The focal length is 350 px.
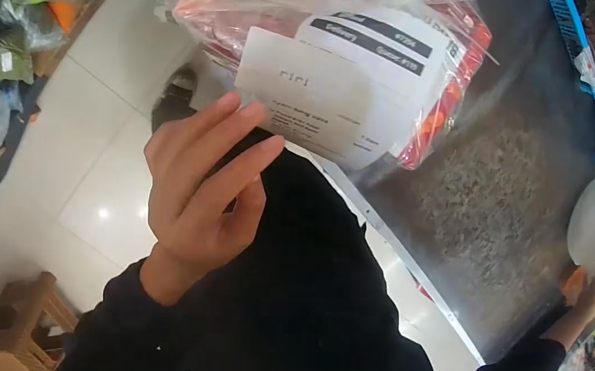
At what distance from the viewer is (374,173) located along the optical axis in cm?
35.9

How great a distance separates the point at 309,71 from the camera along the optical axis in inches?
6.81

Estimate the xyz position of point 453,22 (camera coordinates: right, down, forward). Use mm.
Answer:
(103, -93, 183)

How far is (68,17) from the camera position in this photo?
0.72 meters

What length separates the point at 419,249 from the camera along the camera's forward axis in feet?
1.39

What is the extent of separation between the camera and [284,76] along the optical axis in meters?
0.17

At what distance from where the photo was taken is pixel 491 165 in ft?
1.30

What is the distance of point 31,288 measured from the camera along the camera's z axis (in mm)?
1192

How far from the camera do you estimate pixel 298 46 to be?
6.40 inches

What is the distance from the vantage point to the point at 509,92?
0.36 metres
